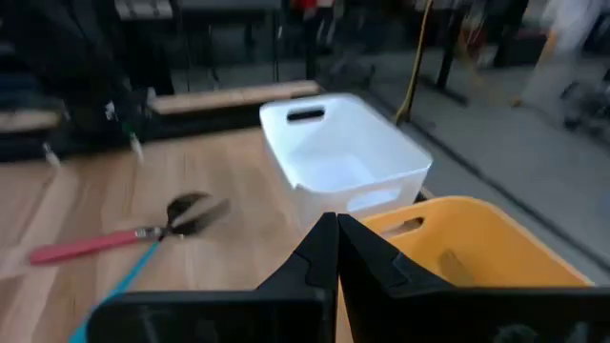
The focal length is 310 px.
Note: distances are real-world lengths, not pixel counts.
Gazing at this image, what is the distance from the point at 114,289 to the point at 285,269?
0.280 m

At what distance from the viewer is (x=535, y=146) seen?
7.304 ft

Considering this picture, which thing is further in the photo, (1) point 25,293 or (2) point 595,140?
(2) point 595,140

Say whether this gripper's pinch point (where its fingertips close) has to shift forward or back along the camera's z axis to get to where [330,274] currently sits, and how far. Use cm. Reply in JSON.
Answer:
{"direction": "back", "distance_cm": 4.5}

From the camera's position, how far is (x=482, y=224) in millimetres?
248

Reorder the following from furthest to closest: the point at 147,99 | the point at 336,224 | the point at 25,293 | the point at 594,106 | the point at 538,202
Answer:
the point at 594,106 > the point at 538,202 > the point at 147,99 > the point at 25,293 > the point at 336,224

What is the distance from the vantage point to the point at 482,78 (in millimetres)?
3439

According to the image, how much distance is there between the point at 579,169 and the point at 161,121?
2.485 m

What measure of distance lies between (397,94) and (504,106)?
95.6 centimetres

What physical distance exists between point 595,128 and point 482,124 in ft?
2.907

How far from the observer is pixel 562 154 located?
213.4 centimetres

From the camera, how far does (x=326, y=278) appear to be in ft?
0.203

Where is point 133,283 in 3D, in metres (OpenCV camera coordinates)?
(-0.160, 0.101, 0.277)

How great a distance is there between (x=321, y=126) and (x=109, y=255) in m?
0.291

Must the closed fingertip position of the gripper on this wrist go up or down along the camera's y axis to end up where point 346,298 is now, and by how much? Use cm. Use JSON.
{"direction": "down", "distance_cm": 1.8}

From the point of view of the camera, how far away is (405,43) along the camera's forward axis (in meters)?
3.633

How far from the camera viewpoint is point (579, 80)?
10.432 feet

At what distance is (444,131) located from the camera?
2.389 meters

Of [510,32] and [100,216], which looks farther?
[510,32]

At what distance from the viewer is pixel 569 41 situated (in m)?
4.251

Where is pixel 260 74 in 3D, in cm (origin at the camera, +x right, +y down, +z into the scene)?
(-54.5, -105.3, 336.0)

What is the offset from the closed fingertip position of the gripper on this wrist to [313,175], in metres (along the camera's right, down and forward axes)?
(-0.007, -0.013, 0.308)

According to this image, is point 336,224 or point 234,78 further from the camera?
point 234,78

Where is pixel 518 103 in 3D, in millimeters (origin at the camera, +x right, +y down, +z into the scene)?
(1949, -642, 2884)

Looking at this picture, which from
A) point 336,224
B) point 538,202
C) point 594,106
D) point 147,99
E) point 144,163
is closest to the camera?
point 336,224

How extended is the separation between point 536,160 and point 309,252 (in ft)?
8.247

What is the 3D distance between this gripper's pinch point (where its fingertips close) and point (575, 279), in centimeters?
19.1
